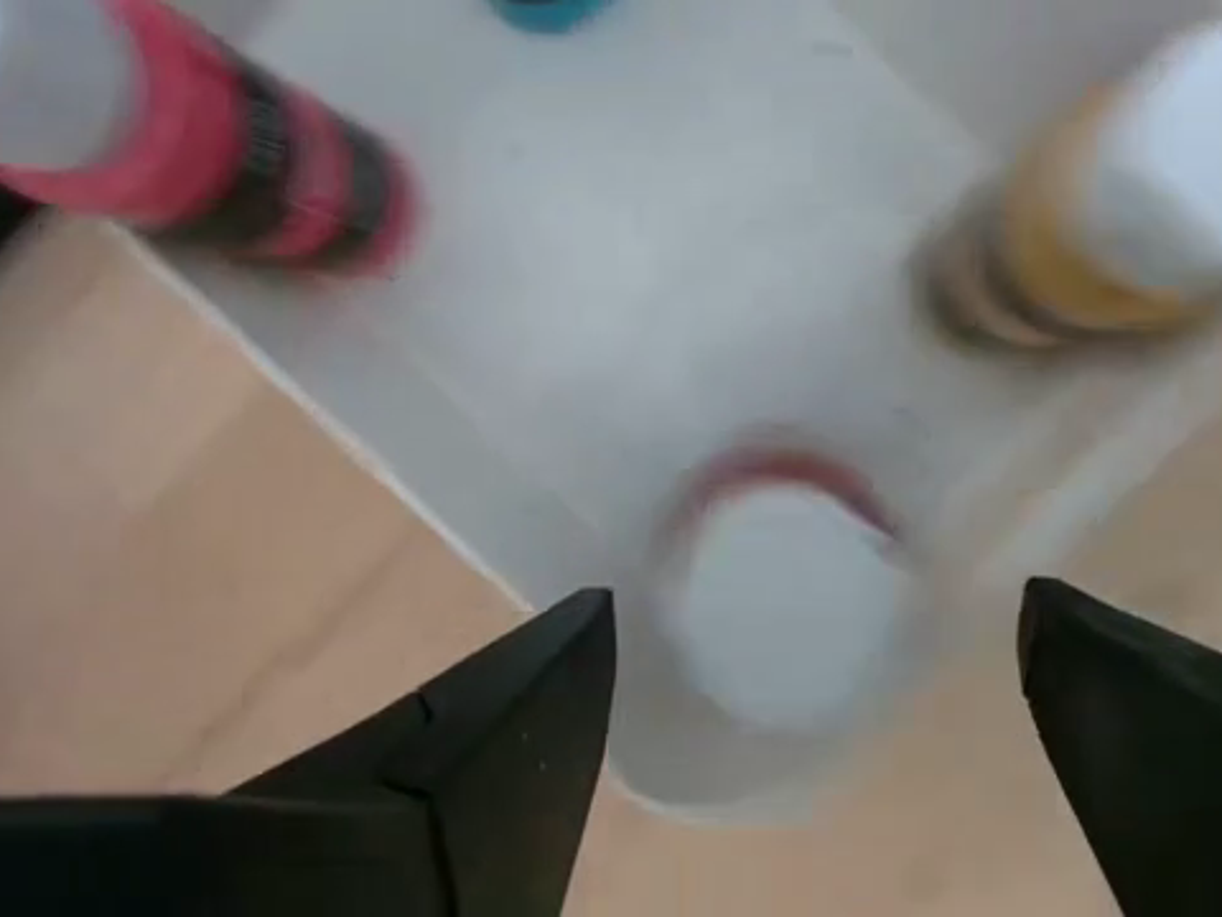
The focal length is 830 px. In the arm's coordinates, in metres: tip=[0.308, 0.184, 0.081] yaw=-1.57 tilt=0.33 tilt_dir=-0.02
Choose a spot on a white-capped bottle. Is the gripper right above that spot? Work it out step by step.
White-capped bottle: at (782, 599)
Spot straight below the gripper: (801, 586)
Error right in the picture: about -0.003 m
Error up in the picture: about -0.002 m
Picture right, in the arm's axes = (cos(yaw), sin(yaw)) = (cos(-1.57), sin(-1.57)) = (0.001, -1.000)
Picture up, in the arm's axes = (-sin(yaw), cos(yaw)) = (1.000, 0.001)
Move = error right * picture right + error up * picture up = -0.003 * (0.001, -1.000) + (-0.002) * (1.000, 0.001) = (-0.002, 0.003) m
New position = tip + move = (0.308, 0.184) + (-0.002, 0.003) = (0.306, 0.187) m
Length of the move = sqrt((-0.002)^2 + 0.003^2) = 0.004 m
Lined up (within 0.02 m)? 0.004 < 0.02, so yes
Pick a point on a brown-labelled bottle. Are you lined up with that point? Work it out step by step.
Brown-labelled bottle: at (1167, 217)
Spot straight below the gripper: (801, 586)
Error right in the picture: about 0.038 m
Error up in the picture: about 0.046 m
Picture right, in the arm's axes = (cos(yaw), sin(yaw)) = (cos(-1.57), sin(-1.57)) = (0.001, -1.000)
Picture up, in the arm's axes = (-sin(yaw), cos(yaw)) = (1.000, 0.001)
Move = error right * picture right + error up * picture up = 0.038 * (0.001, -1.000) + 0.046 * (1.000, 0.001) = (0.046, -0.038) m
New position = tip + move = (0.308, 0.184) + (0.046, -0.038) = (0.354, 0.146) m
Length of the move = sqrt(0.046^2 + (-0.038)^2) = 0.060 m
Lined up (within 0.02 m)? 0.060 >= 0.02, so no
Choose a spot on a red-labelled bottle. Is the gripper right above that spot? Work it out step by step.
Red-labelled bottle: at (159, 115)
Spot straight below the gripper: (801, 586)
Error right in the picture: about -0.090 m
Error up in the picture: about 0.069 m
Picture right, in the arm's axes = (cos(yaw), sin(yaw)) = (cos(-1.57), sin(-1.57)) = (0.001, -1.000)
Picture up, in the arm's axes = (-sin(yaw), cos(yaw)) = (1.000, 0.001)
Move = error right * picture right + error up * picture up = -0.090 * (0.001, -1.000) + 0.069 * (1.000, 0.001) = (0.069, 0.090) m
New position = tip + move = (0.308, 0.184) + (0.069, 0.090) = (0.377, 0.274) m
Length of the move = sqrt(0.069^2 + 0.090^2) = 0.113 m
Lined up (within 0.02 m)? 0.113 >= 0.02, so no
